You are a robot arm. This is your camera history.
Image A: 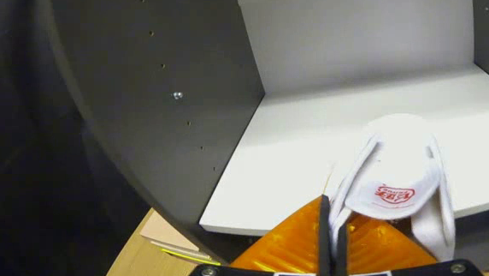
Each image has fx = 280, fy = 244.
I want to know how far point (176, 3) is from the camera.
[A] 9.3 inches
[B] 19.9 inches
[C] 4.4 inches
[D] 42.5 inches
[A]
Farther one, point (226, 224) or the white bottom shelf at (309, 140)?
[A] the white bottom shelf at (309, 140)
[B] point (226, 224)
[A]
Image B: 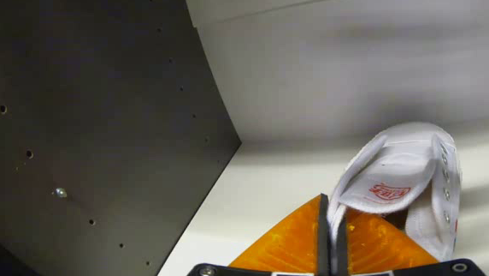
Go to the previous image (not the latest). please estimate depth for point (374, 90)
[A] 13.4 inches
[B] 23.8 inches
[A]
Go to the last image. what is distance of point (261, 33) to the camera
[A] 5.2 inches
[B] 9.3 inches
[B]
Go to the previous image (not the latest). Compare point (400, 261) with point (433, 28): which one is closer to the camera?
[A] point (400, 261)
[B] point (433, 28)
[A]
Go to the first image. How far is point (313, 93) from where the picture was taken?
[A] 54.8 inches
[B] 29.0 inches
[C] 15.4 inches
[C]
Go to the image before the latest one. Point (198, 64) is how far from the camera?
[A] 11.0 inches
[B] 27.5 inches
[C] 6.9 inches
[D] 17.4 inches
[A]
